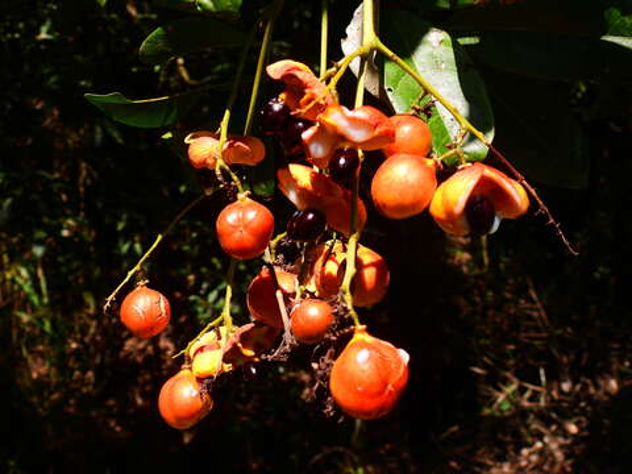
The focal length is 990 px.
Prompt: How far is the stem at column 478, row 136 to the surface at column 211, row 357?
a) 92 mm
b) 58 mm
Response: a

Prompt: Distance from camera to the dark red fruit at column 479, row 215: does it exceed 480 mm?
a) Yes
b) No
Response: b

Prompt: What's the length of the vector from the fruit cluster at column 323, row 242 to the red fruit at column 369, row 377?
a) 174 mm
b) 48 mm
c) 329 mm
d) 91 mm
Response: b

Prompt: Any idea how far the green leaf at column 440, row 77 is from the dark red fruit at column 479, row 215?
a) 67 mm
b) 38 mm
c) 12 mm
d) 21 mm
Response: a

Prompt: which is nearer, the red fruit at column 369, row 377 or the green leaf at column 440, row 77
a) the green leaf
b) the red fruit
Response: b

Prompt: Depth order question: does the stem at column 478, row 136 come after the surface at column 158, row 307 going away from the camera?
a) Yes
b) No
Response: b

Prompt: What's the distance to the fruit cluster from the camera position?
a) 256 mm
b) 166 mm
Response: a

